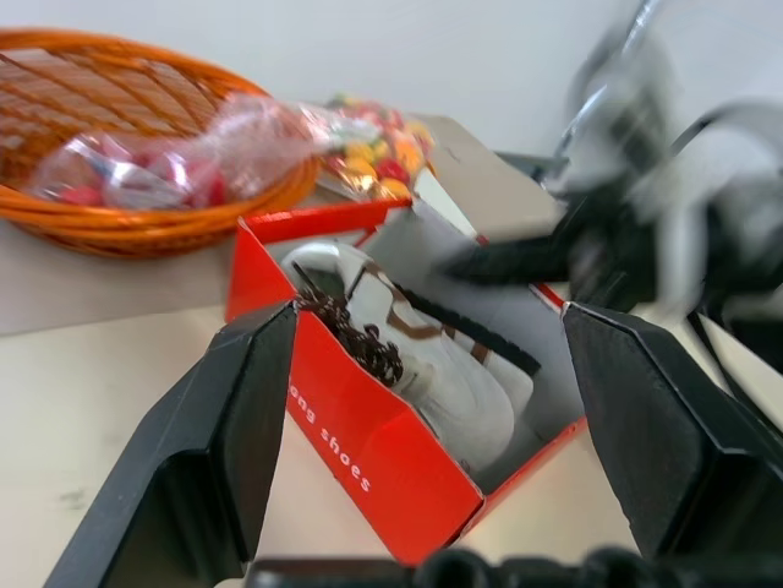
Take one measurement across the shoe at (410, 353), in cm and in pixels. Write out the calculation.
Physical size ≈ 14.7 cm
Edges: (303, 245), (504, 449)
Size in pixels = sqrt((504 - 303)^2 + (449 - 245)^2) = 286 px
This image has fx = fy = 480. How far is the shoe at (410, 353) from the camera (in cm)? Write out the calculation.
Distance = focal length * physical size / size in pixels = 480 * 14.7 / 286 = 24.7 cm
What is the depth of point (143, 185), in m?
0.27
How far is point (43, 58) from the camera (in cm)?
36.2
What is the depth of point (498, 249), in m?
0.25
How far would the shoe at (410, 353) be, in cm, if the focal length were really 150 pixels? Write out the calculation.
Distance = focal length * physical size / size in pixels = 150 * 14.7 / 286 = 7.7 cm
